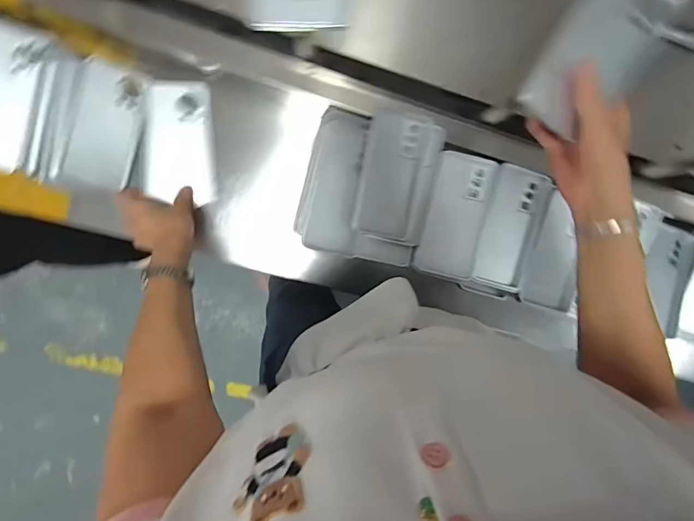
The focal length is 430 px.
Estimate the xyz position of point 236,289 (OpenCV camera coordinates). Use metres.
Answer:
(-0.342, 0.088, 1.415)

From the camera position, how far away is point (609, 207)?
0.36 metres

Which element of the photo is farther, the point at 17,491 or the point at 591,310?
the point at 17,491

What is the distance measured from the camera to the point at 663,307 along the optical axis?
598mm

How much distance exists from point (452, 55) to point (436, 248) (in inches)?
11.99

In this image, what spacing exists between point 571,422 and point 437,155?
0.40 meters

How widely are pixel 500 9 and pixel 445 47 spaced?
9.2 cm

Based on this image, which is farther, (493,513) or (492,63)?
(492,63)

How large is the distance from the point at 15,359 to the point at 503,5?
158.4 cm

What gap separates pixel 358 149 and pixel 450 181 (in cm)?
13.1

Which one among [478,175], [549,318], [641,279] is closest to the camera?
[641,279]

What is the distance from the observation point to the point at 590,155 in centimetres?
36.0

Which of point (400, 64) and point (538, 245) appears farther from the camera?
point (400, 64)

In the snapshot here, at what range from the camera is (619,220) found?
35.7 centimetres

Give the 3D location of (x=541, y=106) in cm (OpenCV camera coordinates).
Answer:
(18.8, -14.8, 39.4)

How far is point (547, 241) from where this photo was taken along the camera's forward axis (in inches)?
23.03

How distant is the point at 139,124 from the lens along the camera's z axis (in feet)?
2.03

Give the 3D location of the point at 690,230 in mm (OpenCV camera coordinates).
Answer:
(528, -47, 614)

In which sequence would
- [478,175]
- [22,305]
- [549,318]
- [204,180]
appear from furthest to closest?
1. [22,305]
2. [549,318]
3. [204,180]
4. [478,175]

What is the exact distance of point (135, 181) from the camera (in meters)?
0.63

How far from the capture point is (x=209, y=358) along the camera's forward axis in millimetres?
1347

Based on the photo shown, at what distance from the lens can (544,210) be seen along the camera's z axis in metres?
0.58

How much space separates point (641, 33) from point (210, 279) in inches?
50.14
